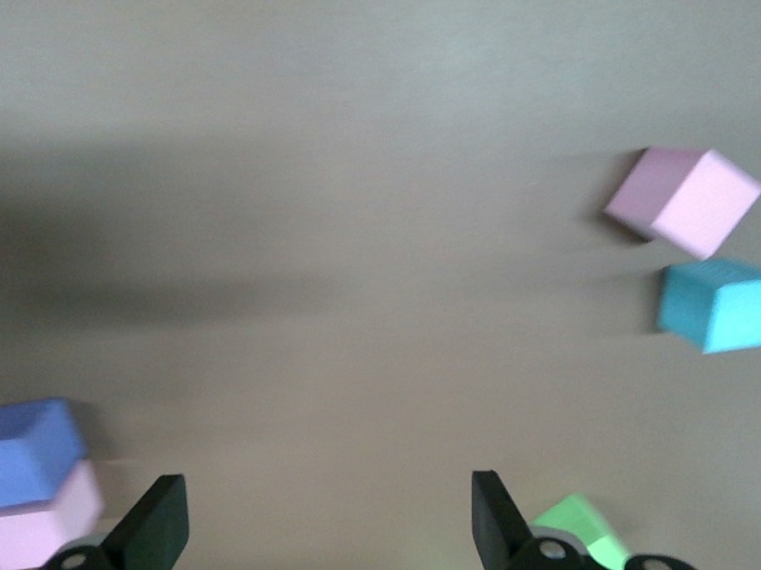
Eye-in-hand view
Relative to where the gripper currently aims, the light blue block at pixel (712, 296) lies 12 inches right and 1 inch up.
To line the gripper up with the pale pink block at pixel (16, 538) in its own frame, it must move 6 inches down.
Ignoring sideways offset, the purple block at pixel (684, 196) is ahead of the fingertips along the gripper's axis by 8 inches.
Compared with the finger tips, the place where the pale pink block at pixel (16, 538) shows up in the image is lower.
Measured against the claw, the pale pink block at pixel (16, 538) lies left.
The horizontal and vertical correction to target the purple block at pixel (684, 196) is 10 inches right and 4 inches up.
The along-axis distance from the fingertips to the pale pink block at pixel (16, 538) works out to 8 inches.
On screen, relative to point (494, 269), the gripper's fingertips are lower.
